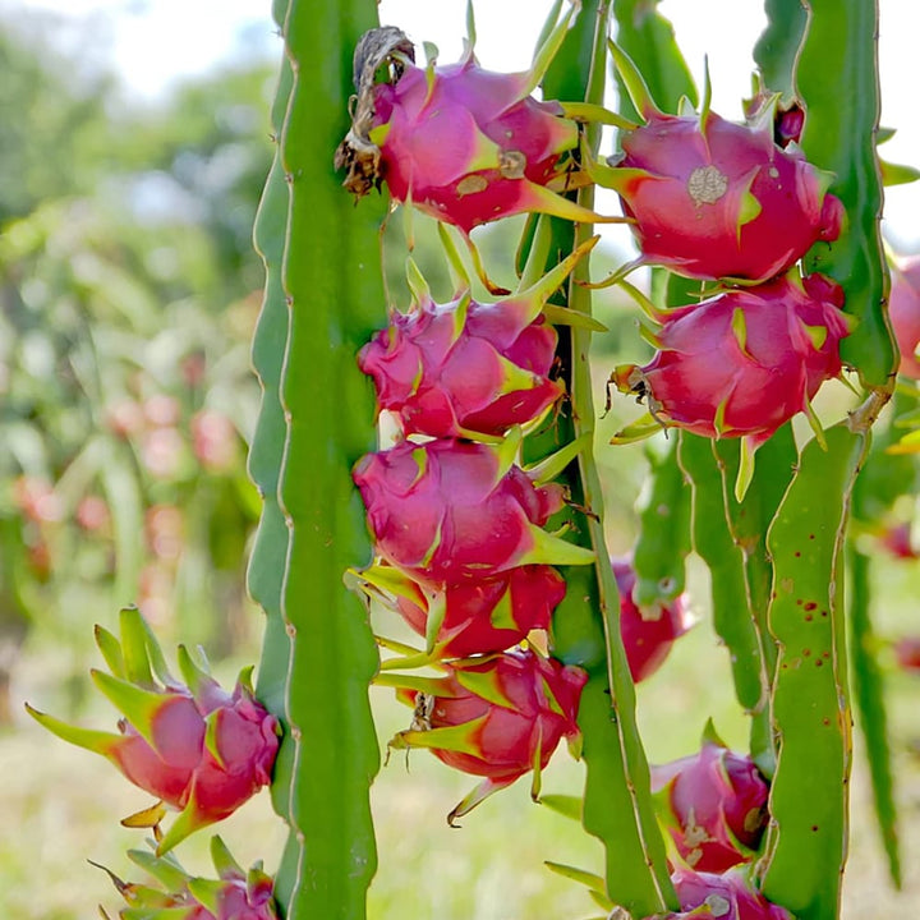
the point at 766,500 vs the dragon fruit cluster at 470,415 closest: the dragon fruit cluster at 470,415
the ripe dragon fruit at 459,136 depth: 85.7 cm
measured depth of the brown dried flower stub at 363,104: 87.5 cm
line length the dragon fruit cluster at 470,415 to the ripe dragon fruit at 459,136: 12.9 cm
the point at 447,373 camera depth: 87.1 cm
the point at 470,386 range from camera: 87.1 cm
